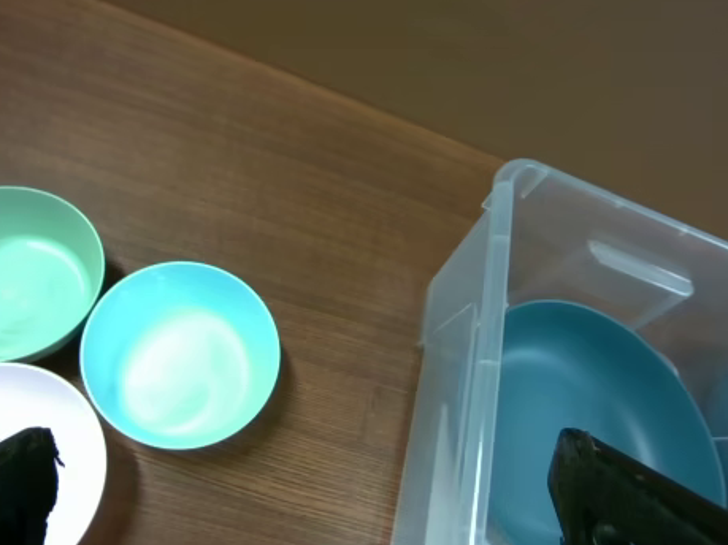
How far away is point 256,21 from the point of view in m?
0.472

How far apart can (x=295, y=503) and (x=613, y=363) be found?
0.864ft

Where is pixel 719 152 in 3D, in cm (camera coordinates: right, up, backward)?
(32.1, 10.9, -50.2)

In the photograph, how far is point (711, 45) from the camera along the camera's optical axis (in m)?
0.422

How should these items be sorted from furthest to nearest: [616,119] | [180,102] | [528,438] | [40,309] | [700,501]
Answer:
[616,119] > [180,102] > [528,438] > [40,309] > [700,501]

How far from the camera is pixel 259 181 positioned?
1.449 feet

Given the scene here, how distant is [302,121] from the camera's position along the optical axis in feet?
1.608

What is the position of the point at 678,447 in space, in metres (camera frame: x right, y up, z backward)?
(0.226, -0.127, -0.397)

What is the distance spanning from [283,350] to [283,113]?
9.38 inches

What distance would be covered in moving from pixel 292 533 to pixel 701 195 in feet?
1.656

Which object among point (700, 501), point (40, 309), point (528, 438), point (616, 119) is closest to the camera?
point (700, 501)

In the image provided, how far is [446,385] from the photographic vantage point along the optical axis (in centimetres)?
33.5

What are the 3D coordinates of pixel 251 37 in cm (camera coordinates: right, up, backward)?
(-10.9, 22.7, -48.6)

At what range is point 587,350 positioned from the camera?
421mm

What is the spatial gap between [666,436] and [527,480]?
110 millimetres

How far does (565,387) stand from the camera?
421 millimetres

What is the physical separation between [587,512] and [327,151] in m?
0.430

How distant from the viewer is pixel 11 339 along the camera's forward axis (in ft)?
1.030

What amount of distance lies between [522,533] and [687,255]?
227 mm

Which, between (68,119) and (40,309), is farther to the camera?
(68,119)

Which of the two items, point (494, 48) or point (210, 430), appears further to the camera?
point (494, 48)

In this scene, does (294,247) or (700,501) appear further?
(294,247)

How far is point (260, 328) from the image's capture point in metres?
0.344
